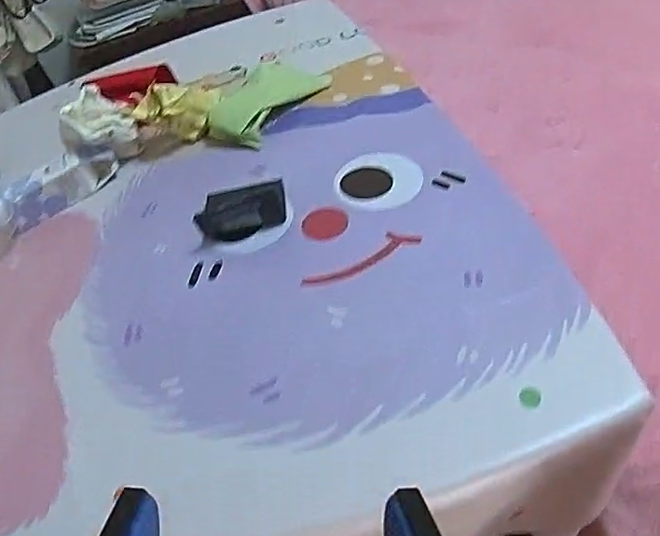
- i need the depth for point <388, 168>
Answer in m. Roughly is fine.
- About 0.43 metres from the camera.
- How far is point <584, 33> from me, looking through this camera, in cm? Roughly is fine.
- About 83 centimetres.
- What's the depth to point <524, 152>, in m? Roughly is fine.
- Roughly 0.62 metres from the viewpoint.
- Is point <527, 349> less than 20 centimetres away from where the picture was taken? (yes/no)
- no
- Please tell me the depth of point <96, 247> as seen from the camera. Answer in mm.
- 422 millimetres, roughly.
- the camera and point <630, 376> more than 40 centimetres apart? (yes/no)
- no
